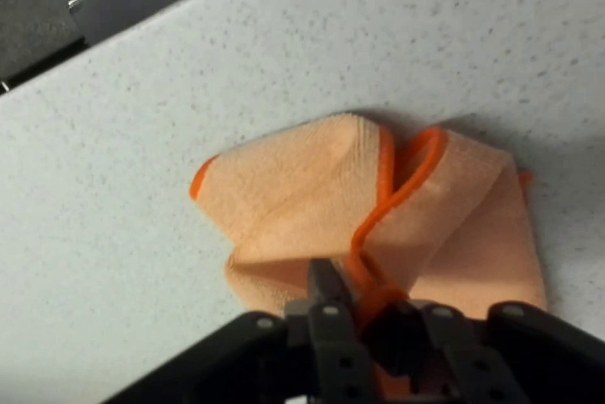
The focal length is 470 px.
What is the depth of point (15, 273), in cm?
41.4
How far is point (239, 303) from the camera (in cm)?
33.7
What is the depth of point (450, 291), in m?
0.22
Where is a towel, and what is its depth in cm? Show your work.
Position in the image: (309, 187)
Opposite edges: (201, 210), (528, 219)
Apparent size = sqrt((528 - 201)^2 + (219 - 210)^2) = 327 px
Actual size: about 15.9 cm
Depth = focal length * actual size / apparent size = 470 * 15.9 / 327 = 22.9 cm
